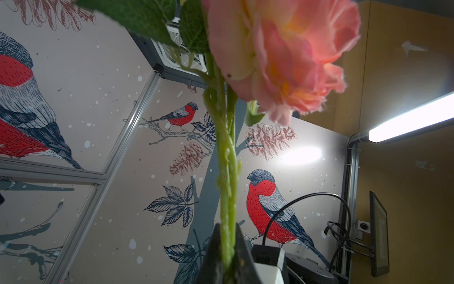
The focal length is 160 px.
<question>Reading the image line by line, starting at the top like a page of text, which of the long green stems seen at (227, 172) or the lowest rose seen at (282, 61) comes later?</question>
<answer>The long green stems</answer>
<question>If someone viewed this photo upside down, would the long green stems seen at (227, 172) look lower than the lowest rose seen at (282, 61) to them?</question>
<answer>No</answer>
